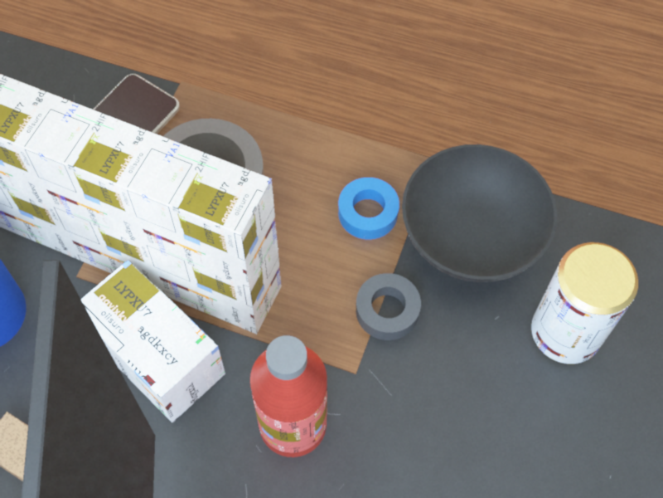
the bowl located at 479,212 depth value - 37.4 inches
more distant of the bottle located at 290,397 / the surface at 36,323 - the surface at 36,323
farther from camera (the surface at 559,179 vs the surface at 233,290) - the surface at 559,179
dist the bottle located at 290,397 to the bowl located at 479,212 - 12.7 inches
closer to camera (the surface at 207,313 vs the surface at 239,208) - the surface at 239,208
the surface at 352,182/the can located at 583,302 farther from lens - the surface at 352,182
the surface at 36,323 / the surface at 92,307 distance - 4.0 inches
